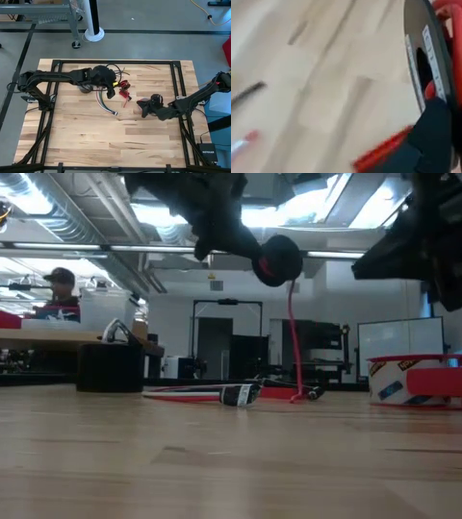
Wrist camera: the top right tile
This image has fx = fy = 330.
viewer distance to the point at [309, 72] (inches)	14
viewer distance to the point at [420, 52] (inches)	5
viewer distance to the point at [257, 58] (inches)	15
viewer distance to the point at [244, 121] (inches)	14
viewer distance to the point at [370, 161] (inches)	12
